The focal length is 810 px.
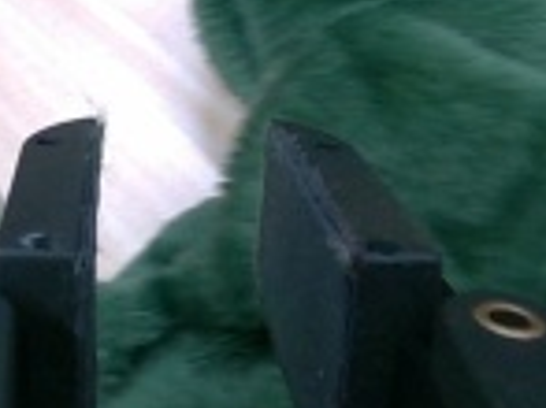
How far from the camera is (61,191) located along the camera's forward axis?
0.081m

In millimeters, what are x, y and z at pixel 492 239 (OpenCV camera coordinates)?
(36, 6, 150)

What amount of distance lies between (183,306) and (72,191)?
7.3cm

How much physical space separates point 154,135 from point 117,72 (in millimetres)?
23

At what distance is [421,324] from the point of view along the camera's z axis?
78mm

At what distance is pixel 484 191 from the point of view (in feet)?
0.489

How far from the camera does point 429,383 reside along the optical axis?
0.077 metres

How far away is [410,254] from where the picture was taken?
3.00 inches

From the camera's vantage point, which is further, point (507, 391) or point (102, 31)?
point (102, 31)

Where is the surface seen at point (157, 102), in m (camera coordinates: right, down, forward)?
(-0.030, -0.027, 0.209)

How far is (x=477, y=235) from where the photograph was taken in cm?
15.0

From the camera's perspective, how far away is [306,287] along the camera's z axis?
8.6 cm

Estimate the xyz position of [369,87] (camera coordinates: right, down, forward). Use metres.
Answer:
(0.017, -0.022, 0.155)

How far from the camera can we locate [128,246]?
0.626 feet

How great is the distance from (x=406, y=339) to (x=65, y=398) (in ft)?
0.103

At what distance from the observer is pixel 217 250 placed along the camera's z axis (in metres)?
0.145

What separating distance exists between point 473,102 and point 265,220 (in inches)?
2.46

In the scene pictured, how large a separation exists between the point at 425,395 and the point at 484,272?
7.5cm
